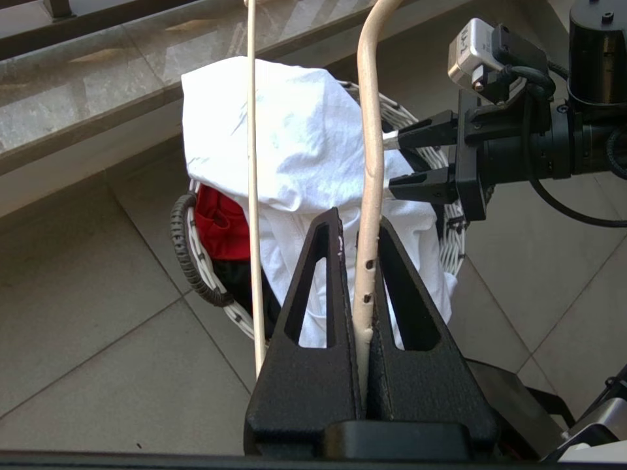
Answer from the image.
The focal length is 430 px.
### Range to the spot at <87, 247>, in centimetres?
about 71.2 cm

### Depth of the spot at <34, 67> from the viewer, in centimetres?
about 48.3 cm

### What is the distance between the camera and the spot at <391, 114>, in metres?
about 0.599 m

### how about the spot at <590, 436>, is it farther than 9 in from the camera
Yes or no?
yes

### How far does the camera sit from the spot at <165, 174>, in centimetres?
about 78.6 cm

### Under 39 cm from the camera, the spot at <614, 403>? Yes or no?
no

